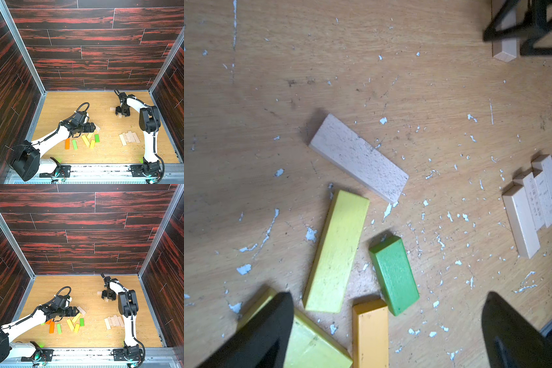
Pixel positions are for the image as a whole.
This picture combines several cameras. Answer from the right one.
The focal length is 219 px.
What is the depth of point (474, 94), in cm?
27.1
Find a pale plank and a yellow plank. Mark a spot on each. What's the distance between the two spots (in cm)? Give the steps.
Pale plank: pixel (358, 158), depth: about 18.7 cm
Yellow plank: pixel (336, 251), depth: about 17.6 cm
Difference in the image plane: about 7.3 cm
Depth difference = 18.7 - 17.6 = 1.1 cm
Total distance = sqrt(difference in the image plane^2 + depth difference^2) = sqrt(7.3^2 + 1.1^2) = 7.4 cm
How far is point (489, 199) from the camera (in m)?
0.281
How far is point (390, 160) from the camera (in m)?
0.216
